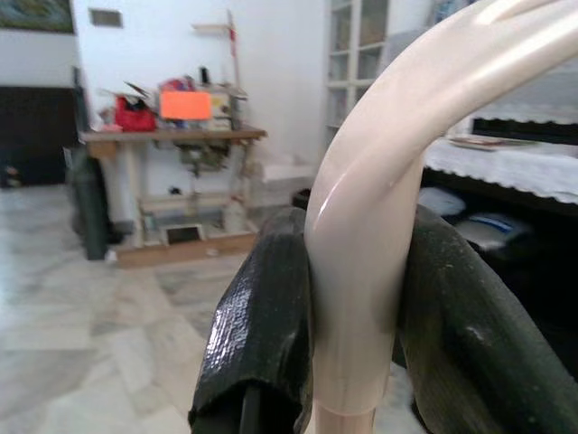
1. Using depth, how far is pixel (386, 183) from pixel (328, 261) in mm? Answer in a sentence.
That's roughly 19 mm.
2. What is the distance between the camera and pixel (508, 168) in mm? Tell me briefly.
Estimated at 1161 mm.
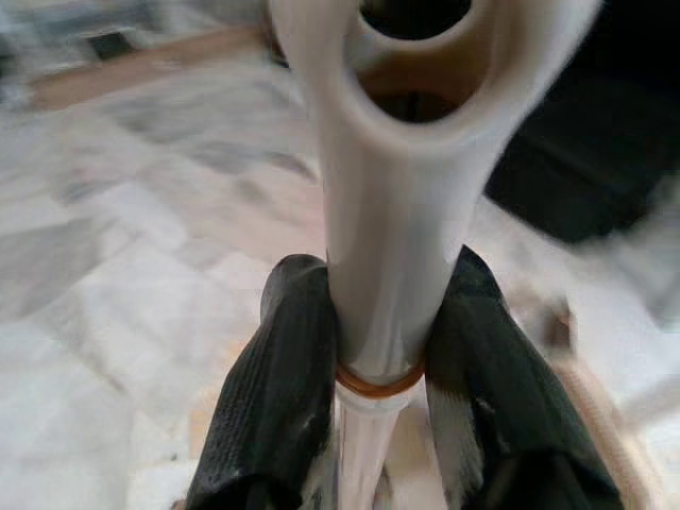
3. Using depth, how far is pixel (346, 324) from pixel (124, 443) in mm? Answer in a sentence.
That's roughly 893 mm.
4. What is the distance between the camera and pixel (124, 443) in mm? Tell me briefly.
Estimated at 799 mm.
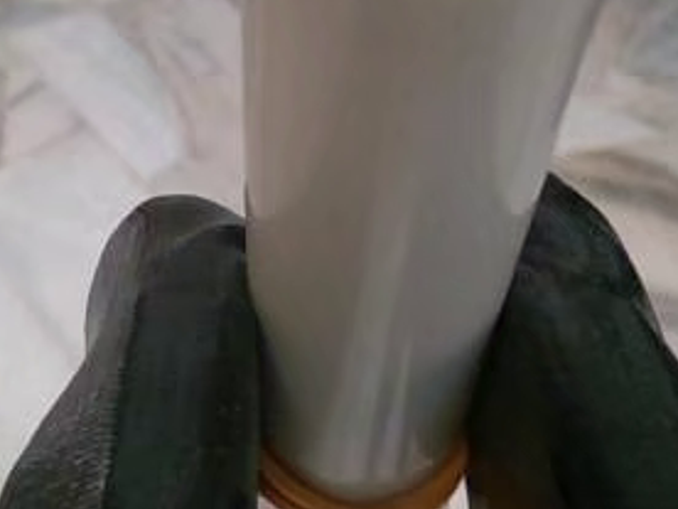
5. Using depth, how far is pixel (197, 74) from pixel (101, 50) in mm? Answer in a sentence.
That's roughly 139 mm.
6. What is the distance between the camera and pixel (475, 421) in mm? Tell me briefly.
Estimated at 85 mm.
